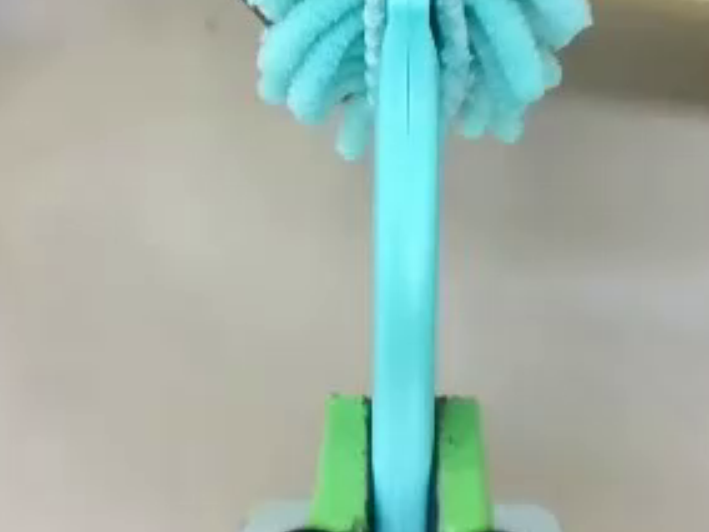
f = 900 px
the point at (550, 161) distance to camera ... 43.0 cm
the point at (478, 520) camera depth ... 11.6 cm
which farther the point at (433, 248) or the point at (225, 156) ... The point at (225, 156)
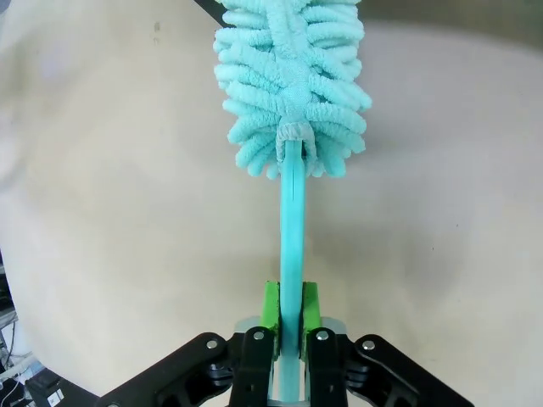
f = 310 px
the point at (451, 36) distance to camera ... 16.7 cm
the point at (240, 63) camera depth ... 12.5 cm
